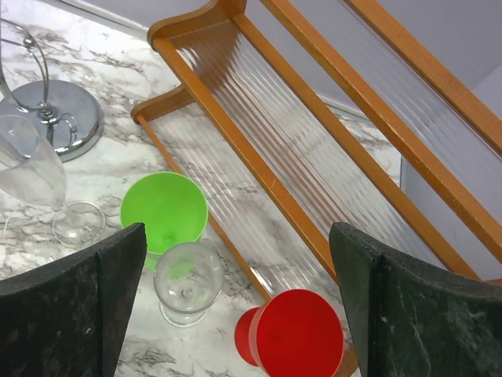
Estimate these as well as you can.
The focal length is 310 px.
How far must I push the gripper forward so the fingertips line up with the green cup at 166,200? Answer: The green cup at 166,200 is 13.1 centimetres ahead.
